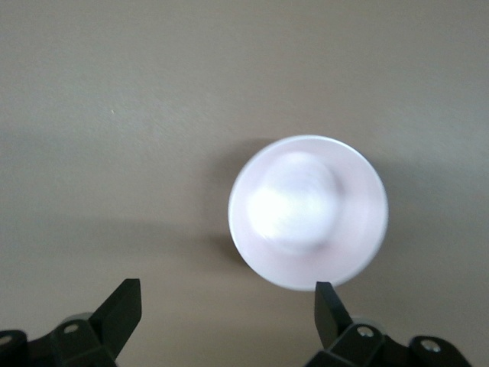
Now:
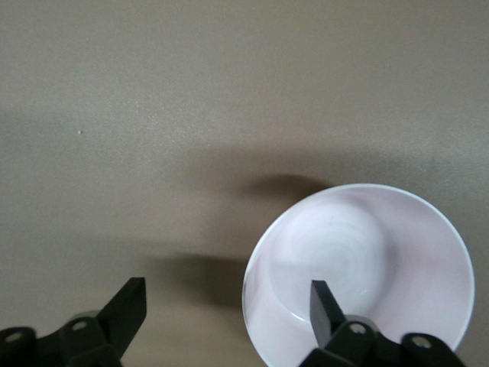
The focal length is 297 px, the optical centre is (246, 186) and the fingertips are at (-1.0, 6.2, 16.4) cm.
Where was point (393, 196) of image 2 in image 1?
[332, 147]
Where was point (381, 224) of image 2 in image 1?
[329, 170]
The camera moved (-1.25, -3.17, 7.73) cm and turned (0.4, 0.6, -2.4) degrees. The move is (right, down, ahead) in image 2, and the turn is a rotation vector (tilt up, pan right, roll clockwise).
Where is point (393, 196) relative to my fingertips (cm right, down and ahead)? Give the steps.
Same point in image 1: (332, 147)
Lens distortion: small
Corrected for the turn = (332, 147) rotated by (-0.4, -0.6, 2.4) degrees = (330, 153)
Shift in x = 330 - 393 = -63 px
Pixels from centre = 330 - 246 = 84 px
Depth = (focal length · move right - pixels from centre · move ahead) / shift = (297 · (-1.25) - 84 · 7.73) / (-63) = (-371.25 - 649.32) / (-63) = -1020.57 / (-63) = 16.2 cm
Right of the camera = (x - centre x) · depth / focal length = (393 - 246) · 16.2 / 297 = 8.0 cm
Down from the camera = (y - centre y) · depth / focal length = (196 - 186) · 16.2 / 297 = 0.5 cm
From the fingertips = (right, down, depth) - fingertips = (8.0, 0.5, 16.2) - (-1.0, 6.2, 16.4) = (9.0, -5.7, -0.2) cm
Would the fingertips close on that exact spot? no
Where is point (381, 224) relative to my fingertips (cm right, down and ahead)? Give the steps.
Same point in image 1: (329, 170)
Lens distortion: small
Corrected for the turn = (329, 170) rotated by (-0.4, -0.6, 2.4) degrees = (326, 176)
Shift in x = 326 - 381 = -55 px
Pixels from centre = 326 - 246 = 80 px
Depth = (focal length · move right - pixels from centre · move ahead) / shift = (297 · (-1.25) - 80 · 7.73) / (-55) = (-371.25 - 618.4) / (-55) = -989.65 / (-55) = 18.0 cm
Right of the camera = (x - centre x) · depth / focal length = (381 - 246) · 18.0 / 297 = 8.2 cm
Down from the camera = (y - centre y) · depth / focal length = (224 - 186) · 18.0 / 297 = 2.3 cm
From the fingertips = (right, down, depth) - fingertips = (8.2, 2.3, 18.0) - (-1.0, 6.2, 16.4) = (9.2, -3.9, 1.6) cm
Would the fingertips close on that exact spot? no
